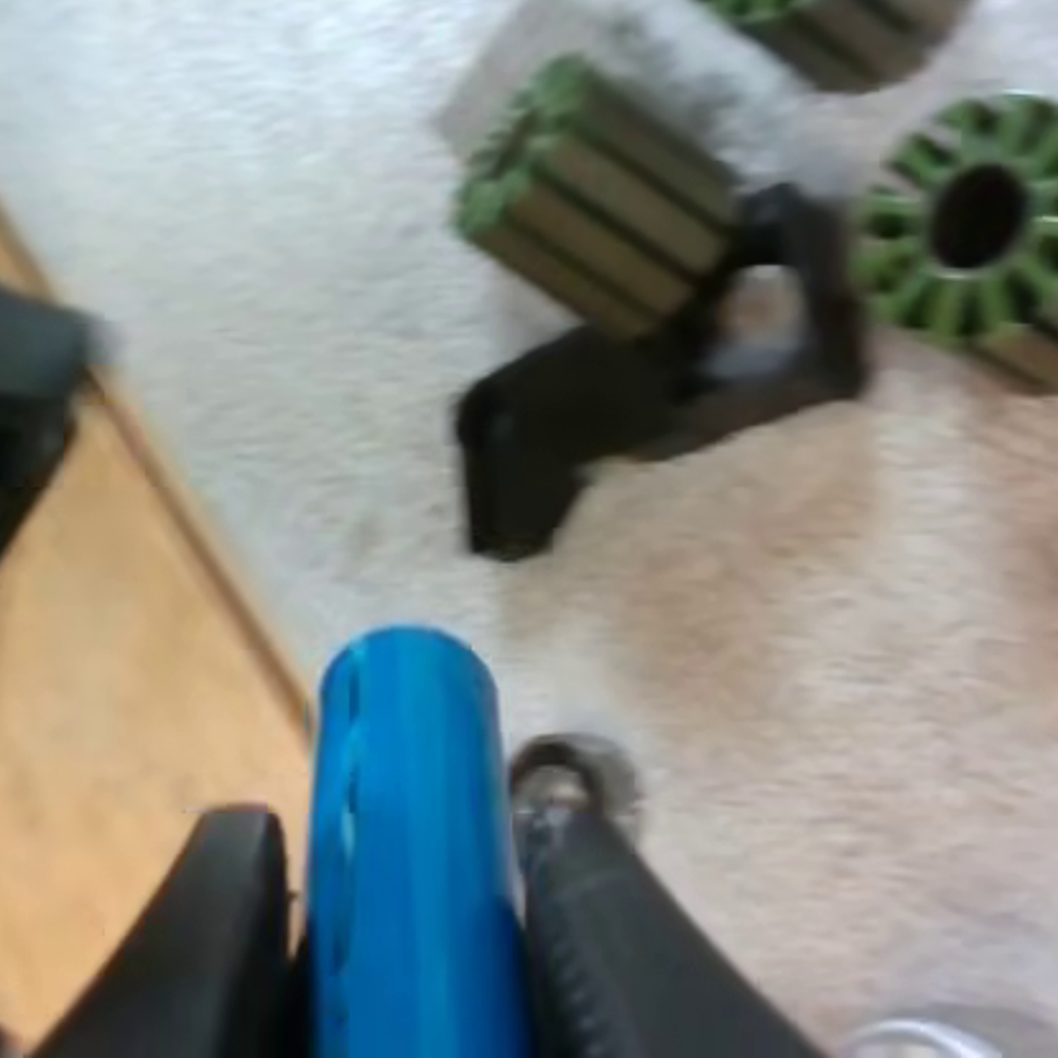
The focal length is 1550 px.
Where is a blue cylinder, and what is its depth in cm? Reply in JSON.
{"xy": [414, 919], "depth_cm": 10.6}
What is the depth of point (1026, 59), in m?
0.279
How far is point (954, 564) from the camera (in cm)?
27.3
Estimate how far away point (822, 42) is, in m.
0.282
